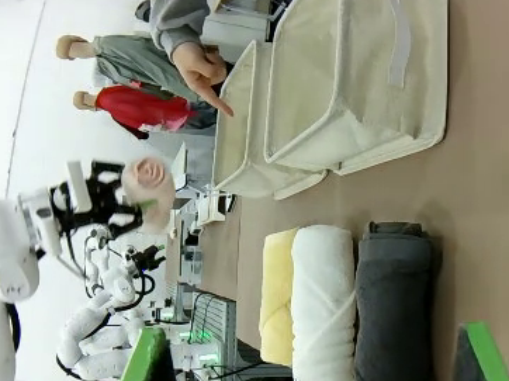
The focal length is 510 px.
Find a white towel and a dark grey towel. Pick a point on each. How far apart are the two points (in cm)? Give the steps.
White towel: at (324, 300), depth: about 64.0 cm
Dark grey towel: at (395, 370), depth: about 46.8 cm
Offset across the image: about 7.8 cm
Depth offset = 64.0 - 46.8 = 17.2 cm
Straight-line distance = sqrt(offset across the image^2 + depth offset^2) = sqrt(7.8^2 + 17.2^2) = 18.9 cm
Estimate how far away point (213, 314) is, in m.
2.498
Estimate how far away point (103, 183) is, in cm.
75.6
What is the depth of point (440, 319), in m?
0.503
